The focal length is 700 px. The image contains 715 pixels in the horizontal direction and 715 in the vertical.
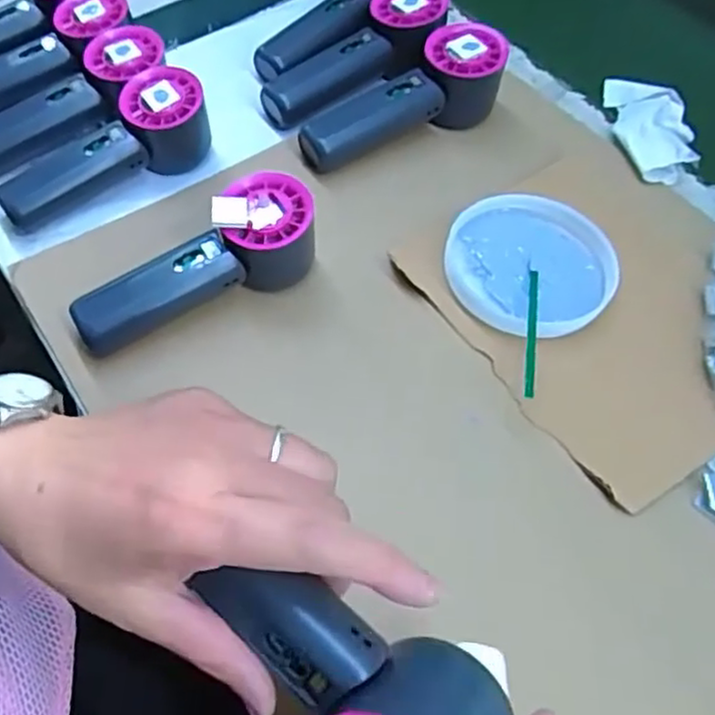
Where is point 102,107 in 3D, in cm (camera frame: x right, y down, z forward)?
(-18.4, -17.9, 47.0)

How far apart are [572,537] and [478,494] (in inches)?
1.97

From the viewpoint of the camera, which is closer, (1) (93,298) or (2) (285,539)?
(2) (285,539)

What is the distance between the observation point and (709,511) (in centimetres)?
39.4

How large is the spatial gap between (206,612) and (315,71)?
0.395 metres

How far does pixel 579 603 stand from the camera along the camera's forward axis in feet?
1.231

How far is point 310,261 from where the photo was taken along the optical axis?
42.9 centimetres

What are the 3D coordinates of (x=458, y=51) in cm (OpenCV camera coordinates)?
(6.8, -21.7, 49.8)

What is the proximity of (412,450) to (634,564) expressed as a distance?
0.396ft

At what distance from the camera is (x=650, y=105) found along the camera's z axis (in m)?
0.550

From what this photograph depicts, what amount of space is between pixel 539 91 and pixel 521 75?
22 millimetres

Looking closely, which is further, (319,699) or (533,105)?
(533,105)

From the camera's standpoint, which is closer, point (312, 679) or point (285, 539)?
point (285, 539)

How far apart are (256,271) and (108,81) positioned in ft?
0.604

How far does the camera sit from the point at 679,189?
52.8 centimetres

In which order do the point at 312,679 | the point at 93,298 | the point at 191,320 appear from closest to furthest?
1. the point at 312,679
2. the point at 93,298
3. the point at 191,320

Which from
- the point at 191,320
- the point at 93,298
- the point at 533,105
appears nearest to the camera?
the point at 93,298

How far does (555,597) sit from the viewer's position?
376 millimetres

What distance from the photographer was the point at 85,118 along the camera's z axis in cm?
46.9

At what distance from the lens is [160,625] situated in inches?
10.05

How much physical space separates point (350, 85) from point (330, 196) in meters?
0.094

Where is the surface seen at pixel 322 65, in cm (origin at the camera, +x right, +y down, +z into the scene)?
(-2.9, -21.8, 51.2)

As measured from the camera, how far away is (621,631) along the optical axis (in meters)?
0.370
